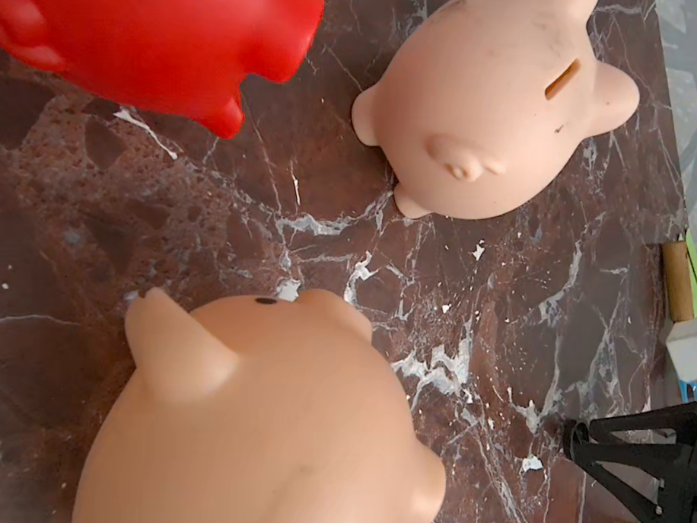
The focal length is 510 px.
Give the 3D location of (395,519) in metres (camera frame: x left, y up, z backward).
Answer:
(-0.014, -0.073, -0.150)

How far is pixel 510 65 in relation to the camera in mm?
223

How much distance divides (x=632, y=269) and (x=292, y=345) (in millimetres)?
471

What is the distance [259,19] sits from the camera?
148 mm

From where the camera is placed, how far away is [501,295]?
36.4 centimetres

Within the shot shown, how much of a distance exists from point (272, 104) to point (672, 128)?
54.0cm

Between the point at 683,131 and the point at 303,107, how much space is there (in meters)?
0.60

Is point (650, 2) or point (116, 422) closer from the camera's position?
point (116, 422)

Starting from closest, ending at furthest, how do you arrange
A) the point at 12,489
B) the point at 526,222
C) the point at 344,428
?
the point at 344,428 < the point at 12,489 < the point at 526,222

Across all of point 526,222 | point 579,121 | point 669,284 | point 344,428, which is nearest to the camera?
point 344,428

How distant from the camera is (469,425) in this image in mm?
330

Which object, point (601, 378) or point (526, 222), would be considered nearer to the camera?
point (526, 222)

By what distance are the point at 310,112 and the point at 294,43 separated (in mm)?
115

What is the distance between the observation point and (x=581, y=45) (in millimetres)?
246

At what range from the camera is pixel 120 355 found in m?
0.20

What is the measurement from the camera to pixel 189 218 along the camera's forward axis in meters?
0.22

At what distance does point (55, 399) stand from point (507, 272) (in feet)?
0.95

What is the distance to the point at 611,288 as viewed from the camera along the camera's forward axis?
475 mm

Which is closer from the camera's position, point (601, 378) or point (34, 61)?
point (34, 61)

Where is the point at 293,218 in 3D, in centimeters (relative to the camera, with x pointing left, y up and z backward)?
(2.7, 1.9, -25.6)

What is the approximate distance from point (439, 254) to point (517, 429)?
142mm

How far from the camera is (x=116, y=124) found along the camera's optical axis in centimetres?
20.8

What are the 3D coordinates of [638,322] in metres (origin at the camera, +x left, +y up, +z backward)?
(-0.295, -0.059, -0.511)
